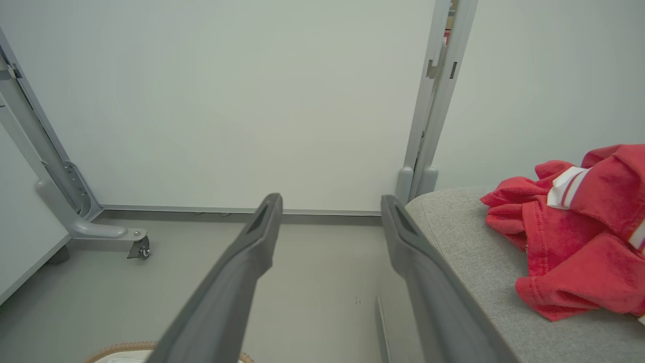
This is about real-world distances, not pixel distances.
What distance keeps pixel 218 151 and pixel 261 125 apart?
14.5 cm

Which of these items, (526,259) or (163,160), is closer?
(526,259)

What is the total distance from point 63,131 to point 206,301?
0.893 meters

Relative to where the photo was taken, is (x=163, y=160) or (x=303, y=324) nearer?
(x=303, y=324)

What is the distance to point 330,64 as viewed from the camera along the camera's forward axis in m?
0.544

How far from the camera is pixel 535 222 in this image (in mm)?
243

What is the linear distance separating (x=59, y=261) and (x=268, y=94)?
0.766 m

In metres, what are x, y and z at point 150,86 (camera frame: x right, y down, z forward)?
(-0.404, -0.221, 0.572)

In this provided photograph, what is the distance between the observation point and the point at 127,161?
680 millimetres

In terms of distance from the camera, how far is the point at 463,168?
0.668 metres

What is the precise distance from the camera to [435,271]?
7.1 cm

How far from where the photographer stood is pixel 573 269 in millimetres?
203

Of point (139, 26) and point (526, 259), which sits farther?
point (139, 26)

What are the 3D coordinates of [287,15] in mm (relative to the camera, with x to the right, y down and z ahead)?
(-69, -334, 496)

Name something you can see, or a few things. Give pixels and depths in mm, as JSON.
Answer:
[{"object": "cushion", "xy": [469, 257], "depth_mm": 292}]

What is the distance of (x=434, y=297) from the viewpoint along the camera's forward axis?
6.5 centimetres

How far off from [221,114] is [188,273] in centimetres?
43.1

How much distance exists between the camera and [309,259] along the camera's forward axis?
697mm
